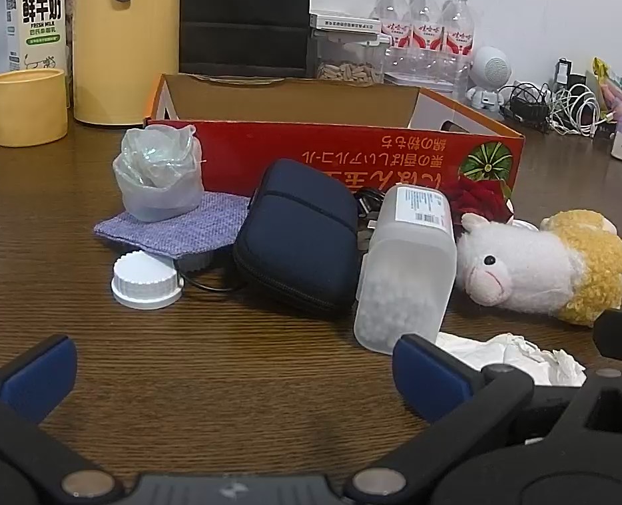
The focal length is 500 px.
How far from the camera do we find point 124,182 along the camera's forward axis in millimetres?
291

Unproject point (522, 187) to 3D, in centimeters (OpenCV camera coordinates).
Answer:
(23.9, -6.8, 51.9)

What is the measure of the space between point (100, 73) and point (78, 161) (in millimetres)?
147

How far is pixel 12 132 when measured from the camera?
46.0 centimetres

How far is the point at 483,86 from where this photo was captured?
84.2cm

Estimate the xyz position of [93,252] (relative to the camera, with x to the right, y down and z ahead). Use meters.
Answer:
(-0.140, 0.001, 0.299)

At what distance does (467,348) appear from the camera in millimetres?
245

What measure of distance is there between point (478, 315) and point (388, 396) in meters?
0.095

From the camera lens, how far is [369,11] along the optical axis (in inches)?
31.11

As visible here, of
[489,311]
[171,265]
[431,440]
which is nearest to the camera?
[431,440]

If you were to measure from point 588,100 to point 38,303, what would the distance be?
970 millimetres

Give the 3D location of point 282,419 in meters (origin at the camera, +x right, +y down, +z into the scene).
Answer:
(-0.010, 0.071, 0.203)

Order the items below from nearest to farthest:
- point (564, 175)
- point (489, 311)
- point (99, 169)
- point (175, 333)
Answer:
1. point (175, 333)
2. point (489, 311)
3. point (99, 169)
4. point (564, 175)

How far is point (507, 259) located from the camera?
271 millimetres

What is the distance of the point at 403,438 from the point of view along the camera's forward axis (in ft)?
0.655

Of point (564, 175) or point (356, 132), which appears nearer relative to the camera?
point (356, 132)

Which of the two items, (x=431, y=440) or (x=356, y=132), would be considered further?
(x=356, y=132)

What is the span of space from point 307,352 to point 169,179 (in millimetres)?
133

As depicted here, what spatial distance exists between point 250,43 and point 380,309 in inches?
22.18

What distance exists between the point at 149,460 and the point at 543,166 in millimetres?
600

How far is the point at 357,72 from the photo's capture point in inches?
27.92

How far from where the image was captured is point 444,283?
0.738 ft
